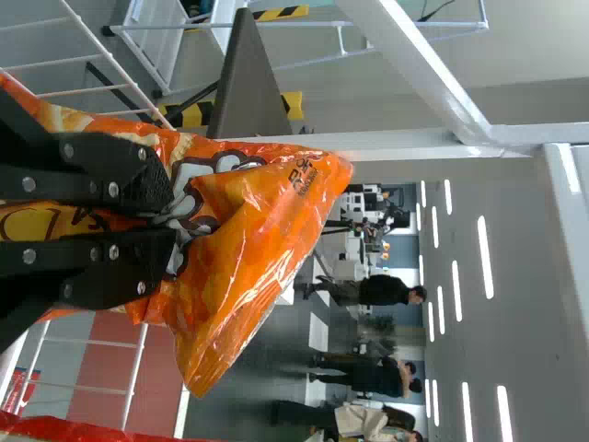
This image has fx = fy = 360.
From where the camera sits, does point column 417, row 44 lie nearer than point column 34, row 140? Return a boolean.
false
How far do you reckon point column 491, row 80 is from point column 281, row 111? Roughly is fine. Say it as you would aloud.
ninety-six centimetres
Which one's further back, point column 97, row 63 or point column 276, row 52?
point column 276, row 52
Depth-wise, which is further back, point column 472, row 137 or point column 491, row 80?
point column 491, row 80
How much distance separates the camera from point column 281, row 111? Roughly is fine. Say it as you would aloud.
one hundred fifty-five centimetres
